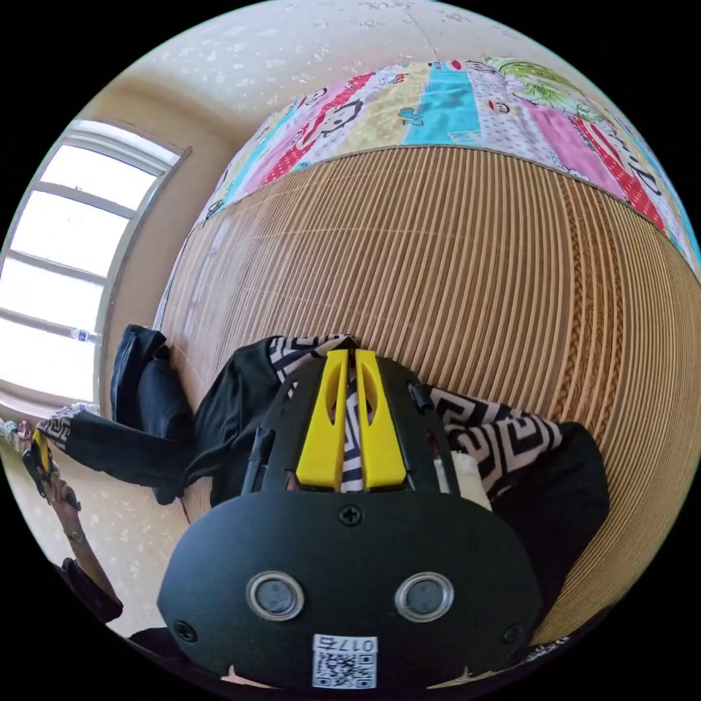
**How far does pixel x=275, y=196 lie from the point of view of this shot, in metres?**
0.253 m

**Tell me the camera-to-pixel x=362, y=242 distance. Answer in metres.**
0.162 m

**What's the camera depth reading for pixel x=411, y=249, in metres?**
0.141 m

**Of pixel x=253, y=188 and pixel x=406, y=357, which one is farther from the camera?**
pixel x=253, y=188

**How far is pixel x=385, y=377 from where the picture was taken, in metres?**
0.097 m

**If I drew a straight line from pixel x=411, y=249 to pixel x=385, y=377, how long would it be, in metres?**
0.107 m

